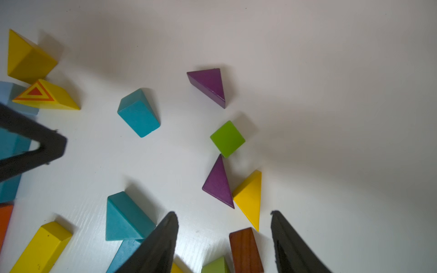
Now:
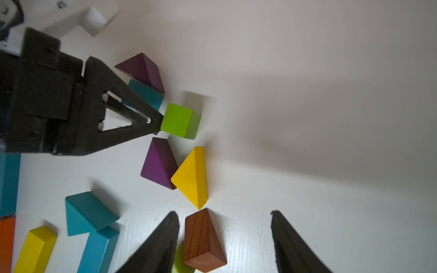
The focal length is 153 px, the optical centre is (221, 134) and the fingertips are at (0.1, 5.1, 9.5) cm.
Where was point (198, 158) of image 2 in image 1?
[258, 181]
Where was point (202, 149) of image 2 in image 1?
[260, 173]
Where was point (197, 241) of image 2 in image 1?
[248, 260]
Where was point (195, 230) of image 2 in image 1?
[243, 248]
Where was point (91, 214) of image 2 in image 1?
[134, 219]
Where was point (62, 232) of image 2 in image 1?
[79, 232]
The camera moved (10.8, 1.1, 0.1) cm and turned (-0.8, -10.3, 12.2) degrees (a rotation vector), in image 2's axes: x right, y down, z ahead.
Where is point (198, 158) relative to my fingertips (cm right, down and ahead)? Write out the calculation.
Same point in image 1: (258, 181)
Lens distortion: small
Without the rotation = (258, 181) rotated by (0.8, 10.3, -12.2) degrees = (298, 169)
Parallax in x = 298 − 198 = 100 px
Pixels from centre = 298 − 221 = 77 px
Depth = (focal length × move right − pixels from centre × move ahead) / parallax = (153 × 10.8 − 77 × 0.1) / 100 = (1652.4 − 7.7) / 100 = 1644.7 / 100 = 16.4 cm
Right of the camera ≈ -2.4 cm
Down from the camera ≈ 2.4 cm
Offset = (right, down, depth) − fingertips = (-2.4, 2.4, 16.4) − (0.1, 5.1, 9.5) = (-2.5, -2.7, 6.9) cm
If I closed now, would that point be between the fingertips? no
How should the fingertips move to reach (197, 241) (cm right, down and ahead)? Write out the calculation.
Same point in image 1: (248, 260)
Lens distortion: small
Without the rotation = (248, 260) rotated by (0.8, 10.3, -12.2) degrees = (305, 253)
Parallax in x = 305 − 197 = 108 px
Pixels from centre = 305 − 221 = 84 px
Depth = (focal length × move right − pixels from centre × move ahead) / parallax = (153 × 10.8 − 84 × 0.1) / 108 = (1652.4 − 8.4) / 108 = 1644 / 108 = 15.2 cm
Right of the camera ≈ -2.3 cm
Down from the camera ≈ 9.9 cm
Offset = (right, down, depth) − fingertips = (-2.3, 9.9, 15.2) − (0.1, 5.1, 9.5) = (-2.4, 4.8, 5.7) cm
If I closed now, would that point be between the fingertips? no
